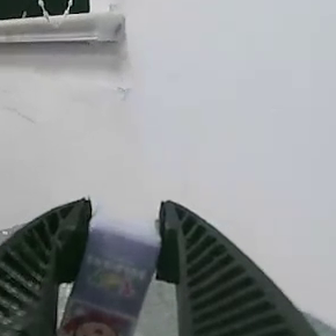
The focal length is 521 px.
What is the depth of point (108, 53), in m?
0.58
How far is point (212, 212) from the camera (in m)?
0.51
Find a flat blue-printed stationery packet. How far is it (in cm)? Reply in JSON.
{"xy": [105, 279], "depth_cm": 11.9}
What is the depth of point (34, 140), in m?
0.70
